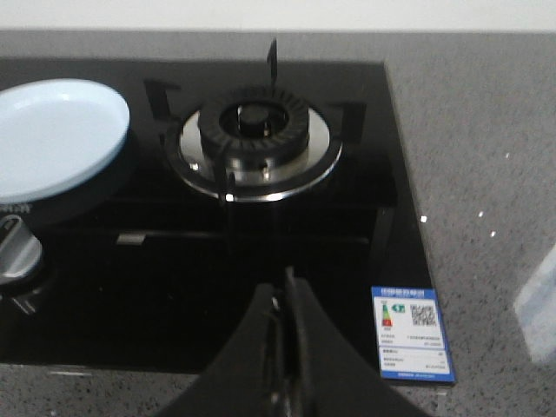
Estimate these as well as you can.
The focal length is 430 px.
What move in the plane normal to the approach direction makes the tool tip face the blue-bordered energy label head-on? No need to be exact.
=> right by 3 inches, down by 5 inches
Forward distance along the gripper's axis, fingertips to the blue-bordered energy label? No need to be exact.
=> 5 inches
